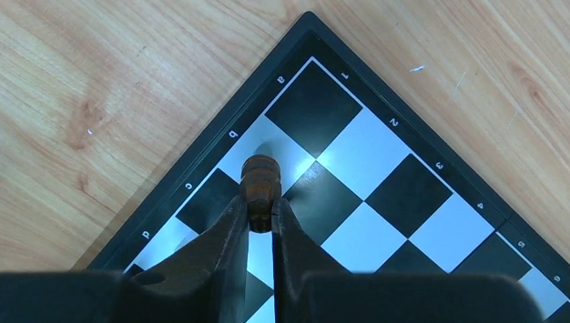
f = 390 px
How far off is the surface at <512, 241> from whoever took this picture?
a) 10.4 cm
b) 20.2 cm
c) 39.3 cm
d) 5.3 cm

b

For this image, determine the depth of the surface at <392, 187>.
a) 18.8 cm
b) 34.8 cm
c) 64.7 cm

a

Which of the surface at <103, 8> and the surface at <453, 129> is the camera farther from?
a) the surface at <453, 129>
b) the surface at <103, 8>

a

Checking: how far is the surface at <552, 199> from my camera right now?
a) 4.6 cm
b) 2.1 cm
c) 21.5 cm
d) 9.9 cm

c

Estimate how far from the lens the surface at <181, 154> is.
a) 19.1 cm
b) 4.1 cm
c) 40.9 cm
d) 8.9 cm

a

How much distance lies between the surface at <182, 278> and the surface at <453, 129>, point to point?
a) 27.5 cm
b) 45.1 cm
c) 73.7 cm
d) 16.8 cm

d

